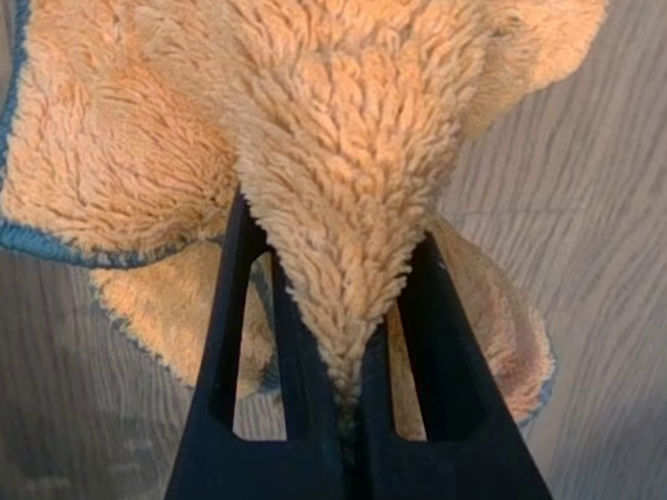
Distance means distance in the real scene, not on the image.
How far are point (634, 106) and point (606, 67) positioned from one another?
2.7 cm

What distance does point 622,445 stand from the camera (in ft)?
1.803

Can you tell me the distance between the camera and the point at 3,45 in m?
0.323

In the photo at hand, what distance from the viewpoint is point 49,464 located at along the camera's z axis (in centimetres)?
49.7

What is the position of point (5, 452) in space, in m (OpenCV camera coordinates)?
(-0.199, 0.122, 0.484)

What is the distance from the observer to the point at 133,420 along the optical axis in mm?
484

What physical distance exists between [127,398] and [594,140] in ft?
0.942

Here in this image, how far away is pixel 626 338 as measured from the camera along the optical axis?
18.98 inches

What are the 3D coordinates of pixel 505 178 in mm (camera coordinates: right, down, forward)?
(81, -35, 405)

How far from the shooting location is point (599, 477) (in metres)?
0.570

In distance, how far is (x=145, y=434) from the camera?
492 millimetres

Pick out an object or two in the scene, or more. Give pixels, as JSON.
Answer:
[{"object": "cloth", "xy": [315, 42]}]

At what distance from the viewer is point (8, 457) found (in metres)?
0.487
